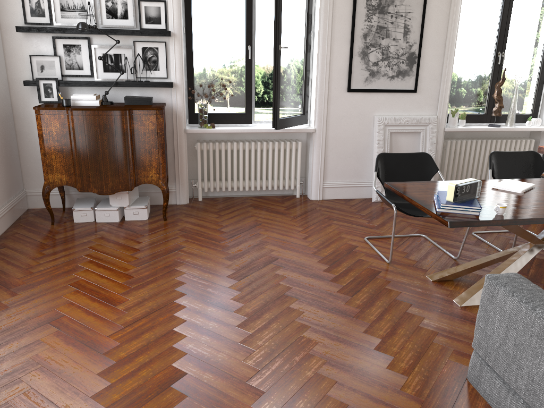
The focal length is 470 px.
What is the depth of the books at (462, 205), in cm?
321.9
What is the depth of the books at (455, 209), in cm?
323.6
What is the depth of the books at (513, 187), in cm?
377.7
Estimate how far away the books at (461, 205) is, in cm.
321.4
